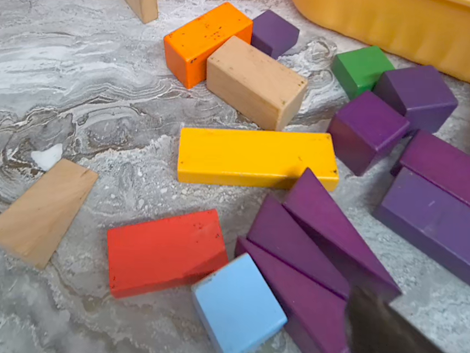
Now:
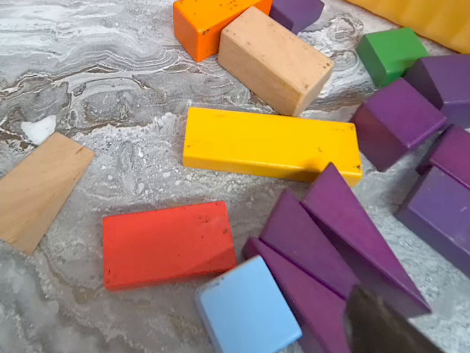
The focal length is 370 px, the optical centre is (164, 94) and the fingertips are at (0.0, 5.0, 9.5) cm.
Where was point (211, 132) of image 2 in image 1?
[201, 149]
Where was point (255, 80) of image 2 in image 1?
[240, 101]
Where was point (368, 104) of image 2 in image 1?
[339, 115]
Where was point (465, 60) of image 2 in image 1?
[423, 71]
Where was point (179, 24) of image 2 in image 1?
[169, 56]
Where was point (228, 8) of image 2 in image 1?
[212, 39]
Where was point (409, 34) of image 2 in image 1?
[377, 51]
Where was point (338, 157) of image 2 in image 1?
[316, 164]
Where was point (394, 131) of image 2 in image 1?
[364, 137]
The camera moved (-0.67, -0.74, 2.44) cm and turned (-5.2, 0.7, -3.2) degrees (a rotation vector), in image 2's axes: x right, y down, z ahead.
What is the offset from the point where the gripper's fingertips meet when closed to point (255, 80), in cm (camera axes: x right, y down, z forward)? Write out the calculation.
Match in image 1: (240, 101)
Lens distortion: small
With the camera's turn undone = (240, 101) rotated by (5.2, -0.7, 3.2) degrees = (236, 72)
Disparity in x = 236 - 255 = -19 px
Pixels from centre = 236 - 164 = 72 px
Depth = (focal length · move right - pixels from centre · move ahead) / disparity = (370 · (-0.67) - 72 · 2.44) / (-19) = (-247.9 - 175.68) / (-19) = -423.58 / (-19) = 22.3 cm
Right of the camera = (x - centre x) · depth / focal length = (255 - 164) · 22.3 / 370 = 5.5 cm
Down from the camera = (y - centre y) · depth / focal length = (80 - 94) · 22.3 / 370 = -0.8 cm
Offset = (right, down, depth) - fingertips = (5.5, -0.8, 22.3) - (0.0, 5.0, 9.5) = (5.5, -5.8, 12.8) cm
Would closing now pinch that exact spot? no
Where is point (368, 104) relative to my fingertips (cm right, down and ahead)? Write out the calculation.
Match in image 1: (339, 115)
Lens distortion: small
With the camera's turn undone = (339, 115) rotated by (5.2, -0.7, 3.2) degrees = (333, 91)
Disparity in x = 333 - 368 = -35 px
Pixels from centre = 333 - 164 = 169 px
Depth = (focal length · move right - pixels from centre · move ahead) / disparity = (370 · (-0.67) - 169 · 2.44) / (-35) = (-247.9 - 412.36) / (-35) = -660.26 / (-35) = 18.9 cm
Right of the camera = (x - centre x) · depth / focal length = (368 - 164) · 18.9 / 370 = 10.4 cm
Down from the camera = (y - centre y) · depth / focal length = (104 - 94) · 18.9 / 370 = 0.5 cm
Offset = (right, down, depth) - fingertips = (10.4, 0.5, 18.9) - (0.0, 5.0, 9.5) = (10.4, -4.5, 9.4) cm
Would closing now pinch that exact spot? no
